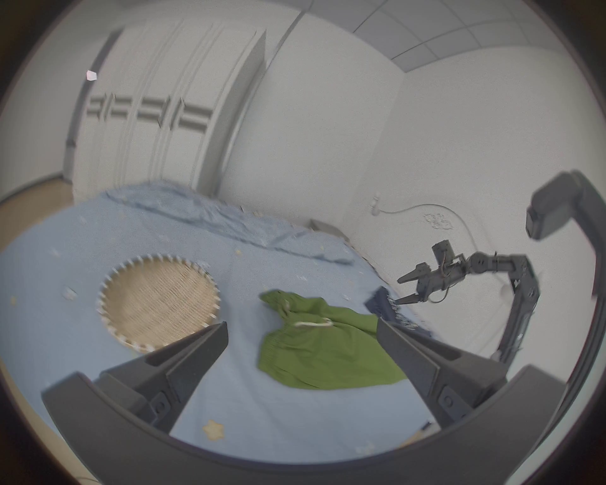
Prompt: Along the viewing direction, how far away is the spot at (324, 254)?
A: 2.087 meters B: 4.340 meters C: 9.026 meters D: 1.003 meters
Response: D: 1.003 meters

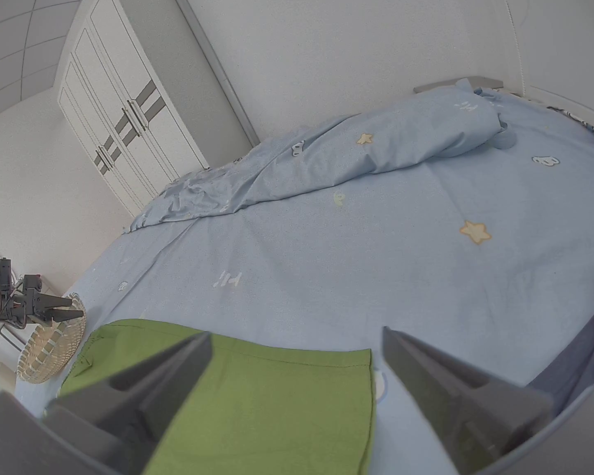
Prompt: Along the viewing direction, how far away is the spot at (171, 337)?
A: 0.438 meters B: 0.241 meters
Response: B: 0.241 meters

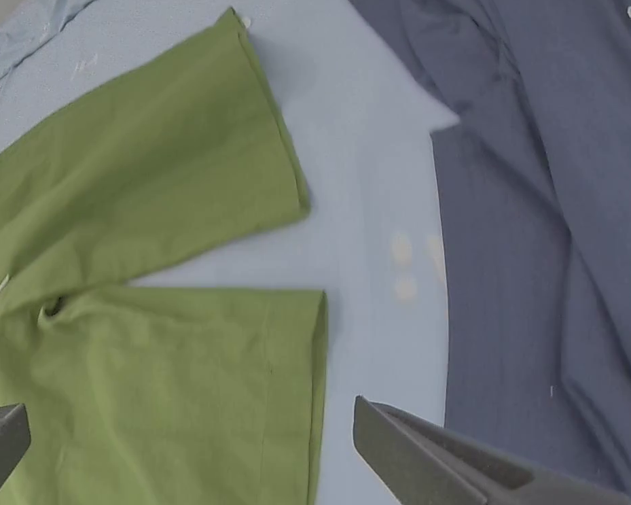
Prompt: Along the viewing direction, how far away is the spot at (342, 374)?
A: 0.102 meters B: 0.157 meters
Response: B: 0.157 meters

